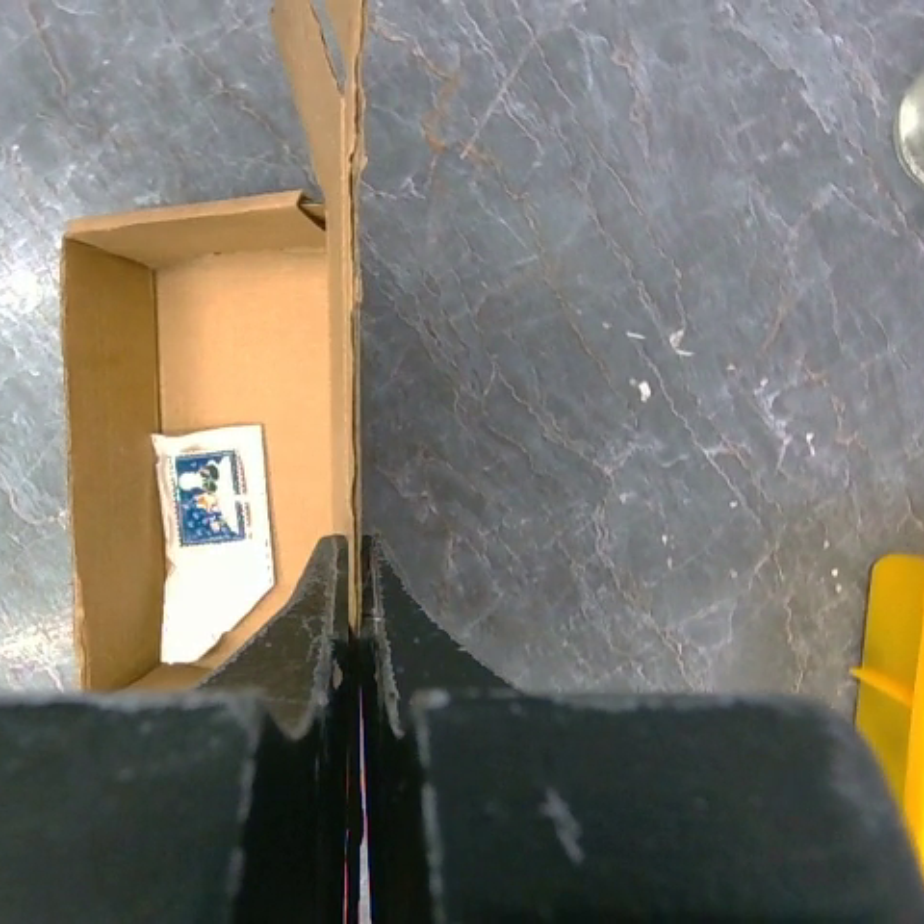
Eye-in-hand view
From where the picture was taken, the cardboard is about 29.9 cm away.
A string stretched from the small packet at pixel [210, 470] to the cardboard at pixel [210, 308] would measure 6.4 cm.
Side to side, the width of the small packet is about 4.4 cm.
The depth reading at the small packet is 30.3 cm.
